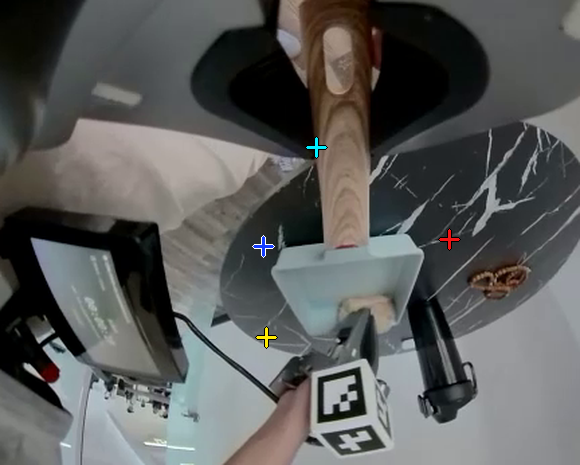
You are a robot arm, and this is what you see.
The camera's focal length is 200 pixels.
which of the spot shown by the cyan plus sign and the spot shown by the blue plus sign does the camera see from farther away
The spot shown by the blue plus sign

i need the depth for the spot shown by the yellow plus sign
Approx. 0.459 metres

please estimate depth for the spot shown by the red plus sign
Approx. 0.204 metres

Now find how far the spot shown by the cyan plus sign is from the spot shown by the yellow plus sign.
Approx. 0.469 metres

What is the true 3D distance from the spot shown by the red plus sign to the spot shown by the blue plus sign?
Approx. 0.231 metres

